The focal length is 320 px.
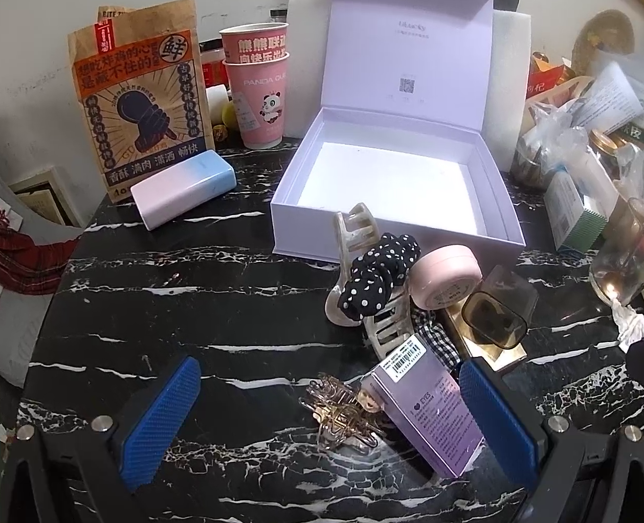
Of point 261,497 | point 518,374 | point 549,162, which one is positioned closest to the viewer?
point 261,497

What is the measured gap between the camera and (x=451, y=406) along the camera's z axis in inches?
6.83

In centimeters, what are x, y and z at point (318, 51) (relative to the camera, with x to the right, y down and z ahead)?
(-0.5, -28.9, 36.3)

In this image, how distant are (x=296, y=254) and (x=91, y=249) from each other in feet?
0.821

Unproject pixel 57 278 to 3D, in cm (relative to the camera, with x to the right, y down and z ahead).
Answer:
(-66.6, 4.1, 58.0)

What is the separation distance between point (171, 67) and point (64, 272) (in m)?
0.266

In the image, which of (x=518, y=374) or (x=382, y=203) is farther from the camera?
(x=382, y=203)

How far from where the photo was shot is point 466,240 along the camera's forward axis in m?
0.238

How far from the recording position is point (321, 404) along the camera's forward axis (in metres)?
0.178

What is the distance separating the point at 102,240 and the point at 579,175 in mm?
606

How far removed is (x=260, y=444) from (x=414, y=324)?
0.138 meters

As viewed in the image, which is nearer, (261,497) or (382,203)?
(261,497)

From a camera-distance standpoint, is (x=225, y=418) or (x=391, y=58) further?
(x=391, y=58)

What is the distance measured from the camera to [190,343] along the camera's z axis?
23.2cm

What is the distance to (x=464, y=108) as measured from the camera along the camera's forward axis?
0.359m

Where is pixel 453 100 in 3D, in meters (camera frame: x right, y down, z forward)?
(0.176, -0.217, 0.357)

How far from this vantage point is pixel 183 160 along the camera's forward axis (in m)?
0.365

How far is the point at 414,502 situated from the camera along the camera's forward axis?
15.5 cm

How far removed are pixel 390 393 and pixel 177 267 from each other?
0.226m

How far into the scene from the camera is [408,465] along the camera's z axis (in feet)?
0.569

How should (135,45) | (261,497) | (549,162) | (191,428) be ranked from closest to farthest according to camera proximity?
(261,497), (191,428), (135,45), (549,162)

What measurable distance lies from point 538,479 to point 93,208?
105.6 cm

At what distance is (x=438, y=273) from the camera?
18.0 cm
